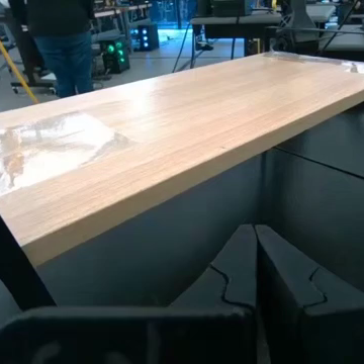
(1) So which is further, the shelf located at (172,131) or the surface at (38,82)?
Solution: the surface at (38,82)
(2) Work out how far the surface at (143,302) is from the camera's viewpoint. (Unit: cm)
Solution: ~28.0 centimetres
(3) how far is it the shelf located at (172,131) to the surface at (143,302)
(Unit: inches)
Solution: ~5.8 inches
